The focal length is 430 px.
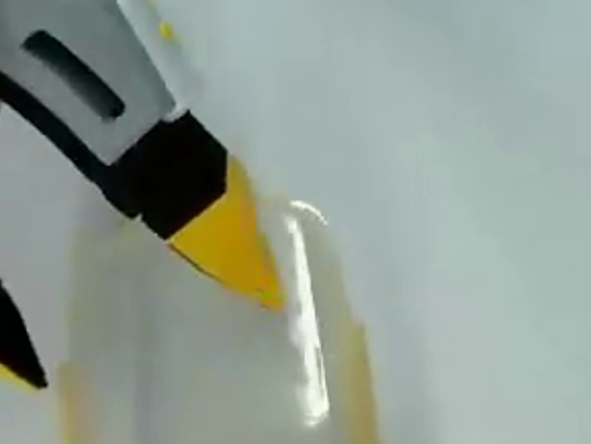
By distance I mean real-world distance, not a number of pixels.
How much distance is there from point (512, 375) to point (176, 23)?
1.252 ft

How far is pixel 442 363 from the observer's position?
0.658 feet

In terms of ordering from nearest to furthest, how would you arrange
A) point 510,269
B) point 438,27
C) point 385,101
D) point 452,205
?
point 510,269 < point 452,205 < point 385,101 < point 438,27

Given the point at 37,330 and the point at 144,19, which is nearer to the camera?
the point at 144,19

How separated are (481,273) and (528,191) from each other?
69 millimetres

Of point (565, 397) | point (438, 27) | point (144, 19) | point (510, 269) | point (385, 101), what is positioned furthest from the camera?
point (438, 27)

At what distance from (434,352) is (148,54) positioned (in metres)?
0.188

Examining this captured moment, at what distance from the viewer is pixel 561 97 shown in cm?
28.3

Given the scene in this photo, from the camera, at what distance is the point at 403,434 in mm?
185

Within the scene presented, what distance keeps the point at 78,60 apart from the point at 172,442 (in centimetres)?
18.9

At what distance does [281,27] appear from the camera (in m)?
0.339

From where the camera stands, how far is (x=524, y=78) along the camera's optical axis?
29.3cm

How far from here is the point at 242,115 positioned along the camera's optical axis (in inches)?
11.48

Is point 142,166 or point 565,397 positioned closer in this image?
point 142,166

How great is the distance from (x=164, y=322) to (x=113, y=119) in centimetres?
16.9

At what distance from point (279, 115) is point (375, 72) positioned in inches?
3.14

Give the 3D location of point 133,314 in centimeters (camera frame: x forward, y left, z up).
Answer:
(23.0, 9.2, -5.0)

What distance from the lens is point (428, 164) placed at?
0.848 feet

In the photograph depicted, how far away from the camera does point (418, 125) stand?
0.898 ft

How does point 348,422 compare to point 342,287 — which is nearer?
point 348,422

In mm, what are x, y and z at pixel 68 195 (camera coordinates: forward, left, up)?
(279, 159, 25)

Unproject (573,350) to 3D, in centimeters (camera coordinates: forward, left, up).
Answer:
(19.5, -15.4, -6.1)

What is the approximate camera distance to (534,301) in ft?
0.691
